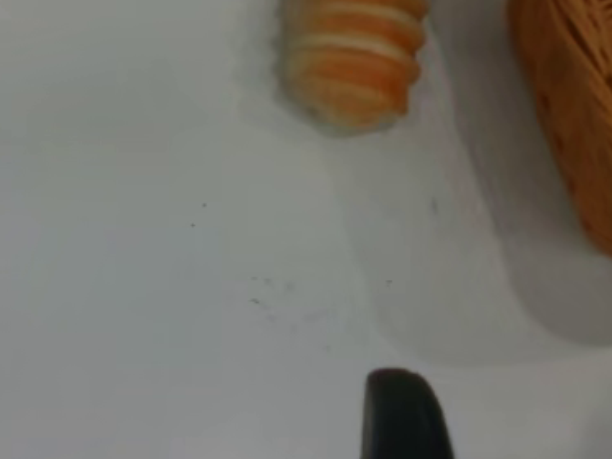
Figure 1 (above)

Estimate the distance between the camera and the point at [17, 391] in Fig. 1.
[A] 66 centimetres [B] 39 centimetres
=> B
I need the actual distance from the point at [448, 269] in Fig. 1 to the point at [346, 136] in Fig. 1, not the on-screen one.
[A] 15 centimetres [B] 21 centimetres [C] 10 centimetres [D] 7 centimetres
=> D
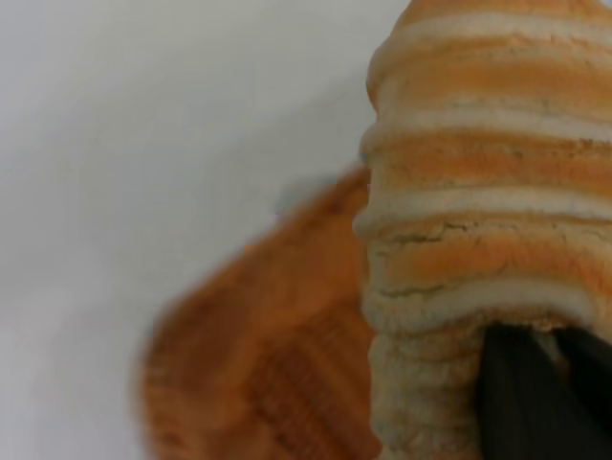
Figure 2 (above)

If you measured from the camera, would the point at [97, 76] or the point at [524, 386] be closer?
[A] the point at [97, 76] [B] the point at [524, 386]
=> B
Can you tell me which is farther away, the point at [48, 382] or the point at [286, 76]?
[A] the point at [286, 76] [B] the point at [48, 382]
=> A
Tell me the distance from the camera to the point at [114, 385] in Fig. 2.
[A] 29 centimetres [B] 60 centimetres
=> A
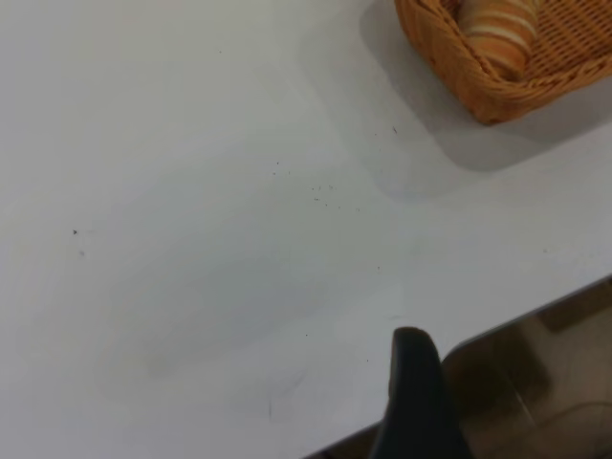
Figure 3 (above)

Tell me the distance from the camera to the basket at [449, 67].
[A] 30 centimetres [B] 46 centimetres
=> B
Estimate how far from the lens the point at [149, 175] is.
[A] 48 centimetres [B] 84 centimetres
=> A
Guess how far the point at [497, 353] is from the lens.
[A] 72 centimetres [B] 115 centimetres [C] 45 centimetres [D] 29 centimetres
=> C
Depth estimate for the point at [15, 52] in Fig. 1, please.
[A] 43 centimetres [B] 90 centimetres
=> A
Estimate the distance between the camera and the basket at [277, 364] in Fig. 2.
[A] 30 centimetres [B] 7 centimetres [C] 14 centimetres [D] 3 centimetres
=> A
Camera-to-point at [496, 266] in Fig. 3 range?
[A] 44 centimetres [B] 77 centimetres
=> A
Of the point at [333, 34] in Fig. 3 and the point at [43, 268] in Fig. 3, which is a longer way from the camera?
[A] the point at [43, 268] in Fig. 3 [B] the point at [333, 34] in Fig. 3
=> B
